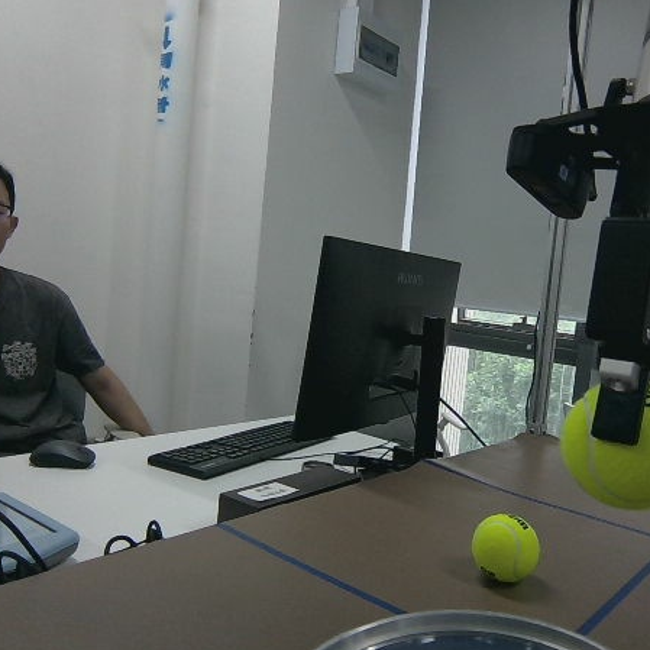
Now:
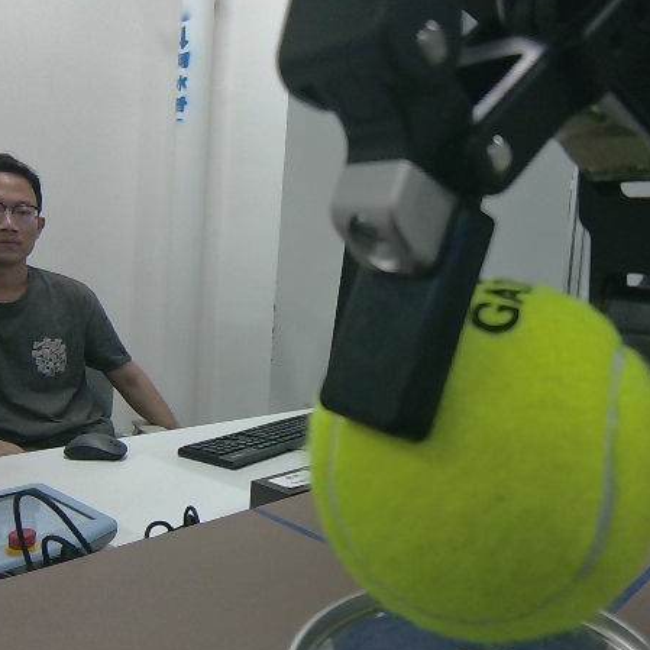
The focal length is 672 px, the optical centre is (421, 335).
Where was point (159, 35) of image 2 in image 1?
[142, 34]
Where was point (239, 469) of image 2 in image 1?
[209, 480]
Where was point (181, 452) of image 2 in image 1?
[151, 460]
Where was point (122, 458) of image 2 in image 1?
[89, 466]
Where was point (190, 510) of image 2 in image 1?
[153, 524]
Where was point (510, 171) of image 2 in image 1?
moved
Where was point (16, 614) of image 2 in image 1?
out of view
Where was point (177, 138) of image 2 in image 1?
[158, 139]
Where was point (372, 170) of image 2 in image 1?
moved
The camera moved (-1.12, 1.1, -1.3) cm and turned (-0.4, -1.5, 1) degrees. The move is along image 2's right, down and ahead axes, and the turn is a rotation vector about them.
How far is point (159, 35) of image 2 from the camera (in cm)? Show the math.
Same point in image 1: (142, 34)
Lens distortion: small
Corrected for the turn = (142, 34) rotated by (0.4, 1.5, -1) degrees = (156, 36)
Parallax in x = 156 - 159 = -3 px, too small to triangulate
Estimated depth ≈ 253.2 cm
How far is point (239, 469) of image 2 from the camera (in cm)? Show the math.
Same point in image 1: (209, 480)
Lens distortion: small
Corrected for the turn = (209, 480) rotated by (0.4, 1.5, -1) degrees = (231, 477)
Parallax in x = 231 - 239 = -8 px, too small to triangulate
Estimated depth ≈ 122.8 cm
